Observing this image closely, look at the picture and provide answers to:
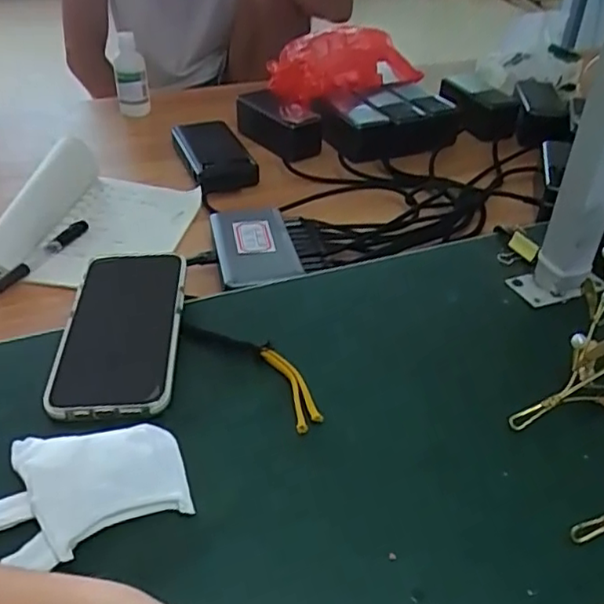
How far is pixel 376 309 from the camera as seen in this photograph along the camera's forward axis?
50.0 cm

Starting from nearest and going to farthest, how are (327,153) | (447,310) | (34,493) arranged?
(34,493), (447,310), (327,153)

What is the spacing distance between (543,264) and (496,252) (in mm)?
57

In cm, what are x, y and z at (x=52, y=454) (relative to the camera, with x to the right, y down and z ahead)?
(-14.5, 8.9, 36.5)

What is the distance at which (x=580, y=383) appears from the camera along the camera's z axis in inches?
16.23

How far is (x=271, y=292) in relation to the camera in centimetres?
52.1

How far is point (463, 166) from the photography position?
0.773 metres

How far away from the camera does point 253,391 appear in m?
0.429

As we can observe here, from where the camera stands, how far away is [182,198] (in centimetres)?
70.1

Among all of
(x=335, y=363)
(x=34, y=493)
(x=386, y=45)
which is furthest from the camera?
(x=386, y=45)

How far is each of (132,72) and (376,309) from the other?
1.839 ft

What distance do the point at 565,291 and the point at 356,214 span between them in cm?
24.5

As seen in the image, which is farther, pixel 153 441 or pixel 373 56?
pixel 373 56

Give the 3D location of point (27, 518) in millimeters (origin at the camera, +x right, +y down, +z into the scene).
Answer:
(-151, 120, 346)

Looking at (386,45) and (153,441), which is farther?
(386,45)

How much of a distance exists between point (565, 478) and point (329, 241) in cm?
30.4

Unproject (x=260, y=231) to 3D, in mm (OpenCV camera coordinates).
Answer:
(-39, -66, 587)

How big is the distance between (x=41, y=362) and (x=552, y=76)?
861mm

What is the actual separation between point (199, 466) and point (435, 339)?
209 millimetres

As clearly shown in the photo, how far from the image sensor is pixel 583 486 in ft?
1.257

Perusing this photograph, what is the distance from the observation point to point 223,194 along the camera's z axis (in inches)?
28.02

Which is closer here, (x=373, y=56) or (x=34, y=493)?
(x=34, y=493)

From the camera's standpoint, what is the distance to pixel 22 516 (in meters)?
0.347
